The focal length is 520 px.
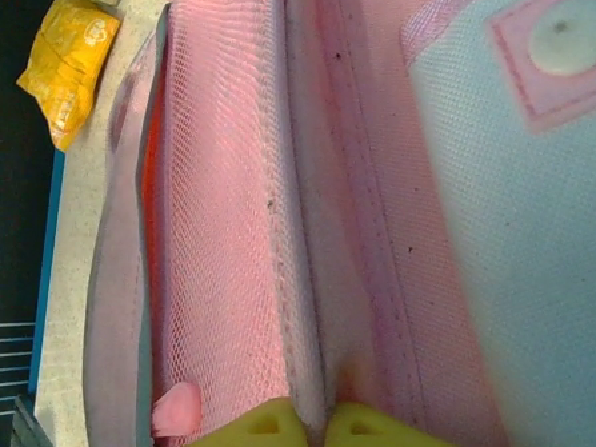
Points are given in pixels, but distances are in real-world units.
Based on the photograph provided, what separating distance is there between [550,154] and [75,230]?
491 mm

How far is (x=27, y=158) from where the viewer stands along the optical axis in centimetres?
60.0

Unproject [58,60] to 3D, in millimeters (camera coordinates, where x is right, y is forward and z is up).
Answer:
(-215, 474, 146)

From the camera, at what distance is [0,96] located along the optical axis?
1.882 feet

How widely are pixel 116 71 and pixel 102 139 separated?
0.062 meters

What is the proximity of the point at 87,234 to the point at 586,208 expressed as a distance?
46.5 cm

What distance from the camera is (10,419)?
24.92 inches

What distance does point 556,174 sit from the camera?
11.0 centimetres

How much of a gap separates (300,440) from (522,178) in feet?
0.253

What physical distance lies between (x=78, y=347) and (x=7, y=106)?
0.283 m

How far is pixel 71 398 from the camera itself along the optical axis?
49.7cm

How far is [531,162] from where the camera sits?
115mm

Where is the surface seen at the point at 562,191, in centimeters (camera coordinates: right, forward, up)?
(5.6, 10.9, 0.7)

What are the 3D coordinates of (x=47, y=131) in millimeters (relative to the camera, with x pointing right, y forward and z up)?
(-289, 609, 106)

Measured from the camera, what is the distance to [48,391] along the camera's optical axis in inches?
21.61

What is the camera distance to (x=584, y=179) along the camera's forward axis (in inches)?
4.18

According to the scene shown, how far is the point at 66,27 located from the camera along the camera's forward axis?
1.555 ft
